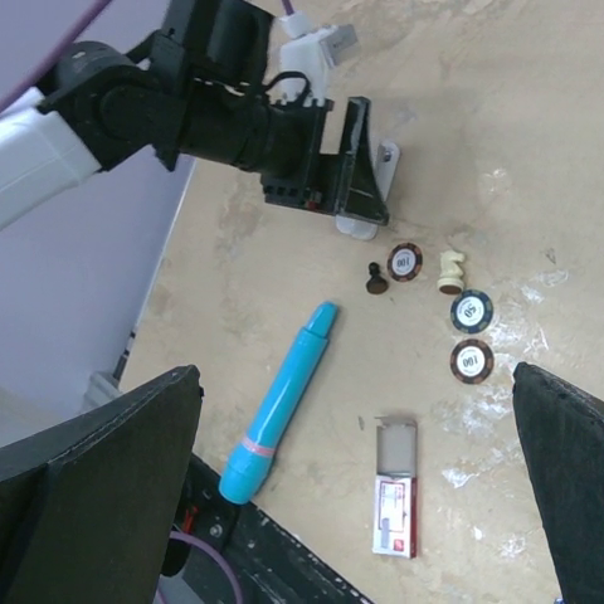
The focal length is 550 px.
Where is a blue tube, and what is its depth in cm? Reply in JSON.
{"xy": [248, 464], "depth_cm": 57.1}
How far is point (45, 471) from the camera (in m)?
0.077
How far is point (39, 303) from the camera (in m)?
0.763
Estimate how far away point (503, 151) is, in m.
0.503
